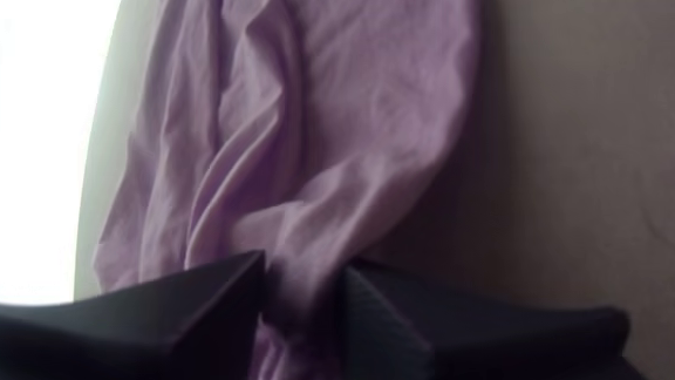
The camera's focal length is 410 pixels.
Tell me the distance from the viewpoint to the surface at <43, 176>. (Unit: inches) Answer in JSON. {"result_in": 19.3}
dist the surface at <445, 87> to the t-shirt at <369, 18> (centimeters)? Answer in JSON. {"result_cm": 4.7}
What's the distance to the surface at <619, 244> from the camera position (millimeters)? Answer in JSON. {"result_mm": 84}
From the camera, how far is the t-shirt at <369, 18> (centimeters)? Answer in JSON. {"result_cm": 14.5}
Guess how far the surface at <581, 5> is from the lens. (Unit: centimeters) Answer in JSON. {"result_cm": 9.4}
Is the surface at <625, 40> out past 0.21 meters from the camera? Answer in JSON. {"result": false}
